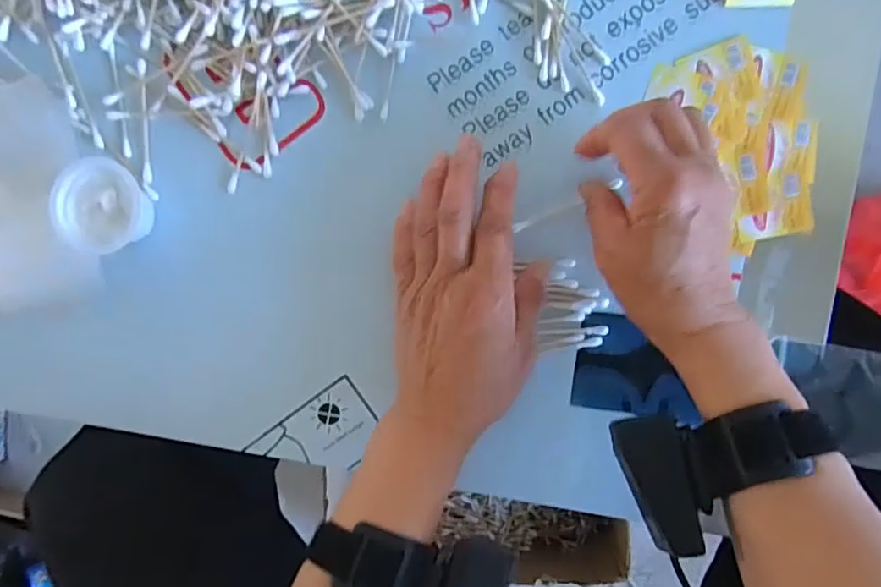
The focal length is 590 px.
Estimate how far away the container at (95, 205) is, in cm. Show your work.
Edge pixels: (48, 205), (154, 205)
Physical span ≈ 6.3 cm
Apparent span = 154 - 48 = 106 px
Depth = focal length * physical span / apparent span = 590 * 6.3 / 106 = 35.1 cm
